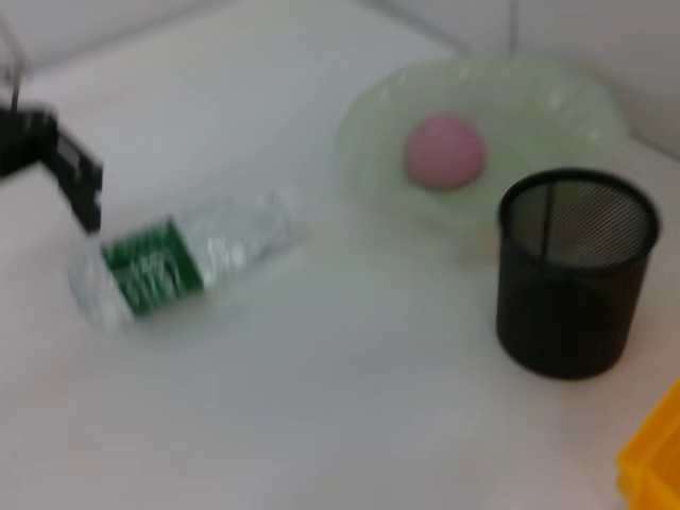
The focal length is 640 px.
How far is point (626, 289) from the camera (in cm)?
33.6
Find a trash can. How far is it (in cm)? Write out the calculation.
Pixel: (579, 228)
Edges: (576, 378), (580, 169)
Size in the image = sqrt((580 - 576)^2 + (378 - 169)^2) = 209 px
Real size: about 12.5 cm
Distance = focal length * real size / size in the image = 640 * 12.5 / 209 = 38.3 cm
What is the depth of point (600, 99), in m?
0.513
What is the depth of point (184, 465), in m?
0.376
